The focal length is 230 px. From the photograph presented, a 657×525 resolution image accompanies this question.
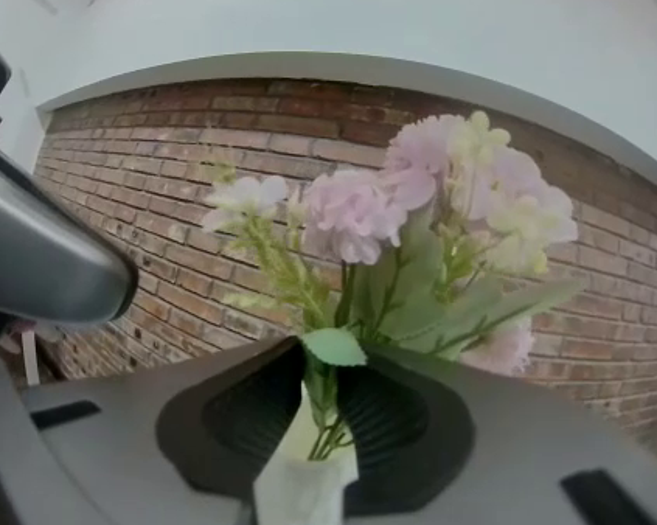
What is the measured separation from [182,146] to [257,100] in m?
0.269

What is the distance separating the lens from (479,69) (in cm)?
32.7

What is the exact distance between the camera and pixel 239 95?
0.552 metres

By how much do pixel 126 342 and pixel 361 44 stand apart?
3.523 feet

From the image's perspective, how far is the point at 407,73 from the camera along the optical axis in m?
0.387

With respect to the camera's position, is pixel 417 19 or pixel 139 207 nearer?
pixel 417 19

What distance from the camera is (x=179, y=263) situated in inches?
23.18

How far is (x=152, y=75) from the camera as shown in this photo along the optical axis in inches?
19.53

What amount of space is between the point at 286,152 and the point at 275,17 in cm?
35.4

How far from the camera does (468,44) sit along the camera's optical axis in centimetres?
32.6

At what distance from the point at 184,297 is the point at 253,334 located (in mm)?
227

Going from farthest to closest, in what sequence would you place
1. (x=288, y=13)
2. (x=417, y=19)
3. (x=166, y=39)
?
(x=166, y=39)
(x=288, y=13)
(x=417, y=19)

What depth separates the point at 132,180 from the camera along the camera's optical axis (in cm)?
62.0

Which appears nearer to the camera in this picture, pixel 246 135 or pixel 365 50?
pixel 365 50

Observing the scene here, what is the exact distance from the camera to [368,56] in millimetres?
363

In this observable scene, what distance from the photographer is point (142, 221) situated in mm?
612

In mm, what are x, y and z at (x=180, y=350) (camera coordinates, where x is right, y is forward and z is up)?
(-413, 597, -259)

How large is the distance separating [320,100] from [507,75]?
441 millimetres

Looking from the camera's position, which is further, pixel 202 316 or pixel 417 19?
pixel 202 316

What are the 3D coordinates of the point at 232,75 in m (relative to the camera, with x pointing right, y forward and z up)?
(-0.268, 0.494, 0.504)

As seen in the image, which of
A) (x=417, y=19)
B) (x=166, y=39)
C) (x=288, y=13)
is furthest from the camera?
(x=166, y=39)

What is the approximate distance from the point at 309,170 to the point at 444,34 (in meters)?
0.440

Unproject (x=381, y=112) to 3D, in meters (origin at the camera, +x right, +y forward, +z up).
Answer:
(0.131, 0.494, 0.362)
